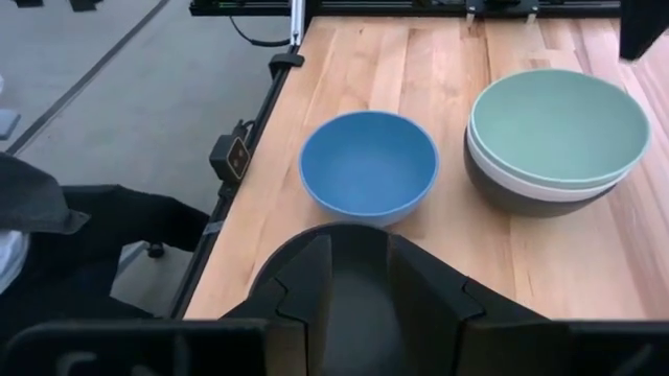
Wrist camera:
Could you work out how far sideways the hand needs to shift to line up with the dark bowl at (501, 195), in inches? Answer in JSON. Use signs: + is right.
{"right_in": 6.4}

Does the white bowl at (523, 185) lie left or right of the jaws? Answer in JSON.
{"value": "right"}

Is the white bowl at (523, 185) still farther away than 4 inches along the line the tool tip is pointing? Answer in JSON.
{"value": true}

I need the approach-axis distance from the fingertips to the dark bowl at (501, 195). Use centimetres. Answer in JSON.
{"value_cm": 22.5}

